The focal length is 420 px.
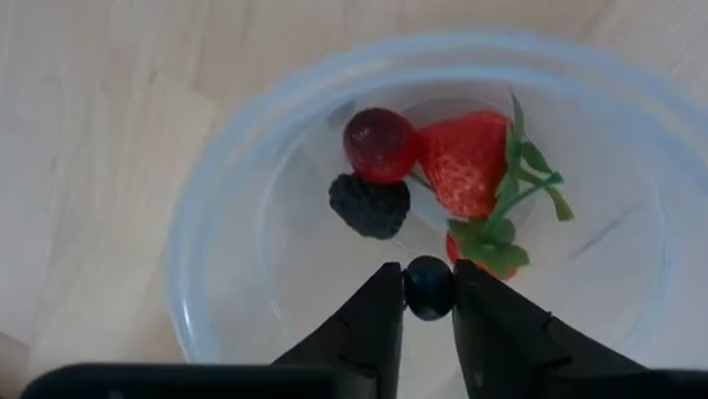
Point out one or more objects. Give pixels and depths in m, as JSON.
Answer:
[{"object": "red cherry", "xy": [379, 144], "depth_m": 0.124}, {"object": "strawberry", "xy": [470, 163], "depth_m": 0.119}, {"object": "cup", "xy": [218, 228], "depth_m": 0.181}, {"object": "dark knobbly berry", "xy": [370, 206], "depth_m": 0.134}]

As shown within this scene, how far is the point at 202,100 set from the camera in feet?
0.53

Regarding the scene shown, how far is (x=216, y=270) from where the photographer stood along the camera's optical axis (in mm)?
190

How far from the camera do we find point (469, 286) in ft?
0.28

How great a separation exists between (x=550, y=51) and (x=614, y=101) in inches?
1.05

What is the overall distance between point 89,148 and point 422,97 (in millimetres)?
139

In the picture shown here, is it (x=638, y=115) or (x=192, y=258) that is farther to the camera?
(x=192, y=258)

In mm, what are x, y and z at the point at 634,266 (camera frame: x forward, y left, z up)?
(150, -105, -25)

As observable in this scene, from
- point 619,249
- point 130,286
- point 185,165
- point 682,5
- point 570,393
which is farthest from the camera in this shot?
point 130,286

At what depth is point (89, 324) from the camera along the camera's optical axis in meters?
0.22

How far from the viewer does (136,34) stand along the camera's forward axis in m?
0.16

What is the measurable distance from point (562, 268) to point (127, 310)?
0.661ft

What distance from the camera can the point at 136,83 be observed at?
164 mm

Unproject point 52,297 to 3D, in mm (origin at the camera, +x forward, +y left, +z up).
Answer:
(219, 153, -50)

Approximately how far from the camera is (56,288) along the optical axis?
0.708 ft

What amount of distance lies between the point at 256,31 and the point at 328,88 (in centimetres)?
3.1

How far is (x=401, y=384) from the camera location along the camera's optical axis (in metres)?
0.19

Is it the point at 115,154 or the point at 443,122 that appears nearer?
the point at 443,122
